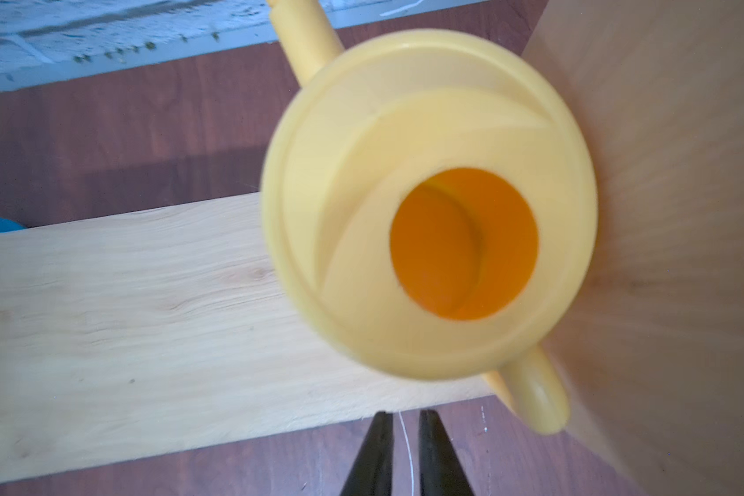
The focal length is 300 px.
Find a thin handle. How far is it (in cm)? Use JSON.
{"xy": [307, 35], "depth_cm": 9.8}
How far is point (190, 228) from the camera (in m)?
0.203
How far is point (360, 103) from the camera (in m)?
0.077
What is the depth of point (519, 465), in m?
0.263
